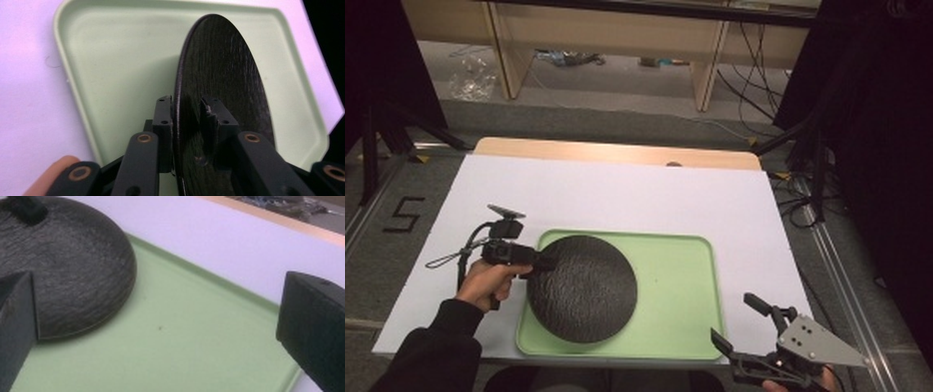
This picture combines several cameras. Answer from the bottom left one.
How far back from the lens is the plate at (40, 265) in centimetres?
35 centimetres

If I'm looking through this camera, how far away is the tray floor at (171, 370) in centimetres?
29 centimetres

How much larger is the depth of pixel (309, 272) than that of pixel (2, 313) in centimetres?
38 centimetres

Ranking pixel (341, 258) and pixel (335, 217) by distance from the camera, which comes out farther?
Pixel (335, 217)

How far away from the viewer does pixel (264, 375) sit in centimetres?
30 centimetres

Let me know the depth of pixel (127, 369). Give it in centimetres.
29 centimetres

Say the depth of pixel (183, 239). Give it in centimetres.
48 centimetres

